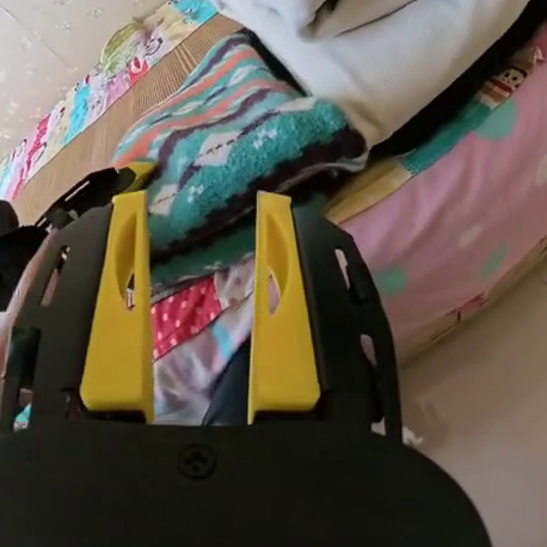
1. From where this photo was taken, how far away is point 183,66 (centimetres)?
78.5 cm
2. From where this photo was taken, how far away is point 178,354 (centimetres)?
39.7 cm
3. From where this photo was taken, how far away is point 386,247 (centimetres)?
32.7 cm
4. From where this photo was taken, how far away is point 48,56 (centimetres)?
126.0 cm
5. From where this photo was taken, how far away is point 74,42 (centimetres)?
126.6 cm
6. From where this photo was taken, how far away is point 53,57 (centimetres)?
127.8 cm
